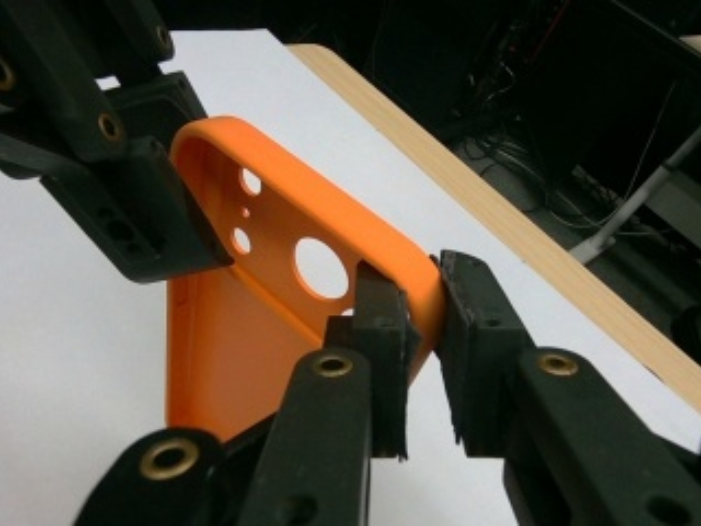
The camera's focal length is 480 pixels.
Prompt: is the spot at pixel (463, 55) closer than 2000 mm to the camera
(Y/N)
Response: Y

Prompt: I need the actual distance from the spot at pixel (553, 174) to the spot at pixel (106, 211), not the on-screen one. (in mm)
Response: approximately 1761 mm

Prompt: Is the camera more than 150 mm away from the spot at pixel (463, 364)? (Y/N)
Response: N

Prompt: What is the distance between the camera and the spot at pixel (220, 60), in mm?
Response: approximately 482 mm

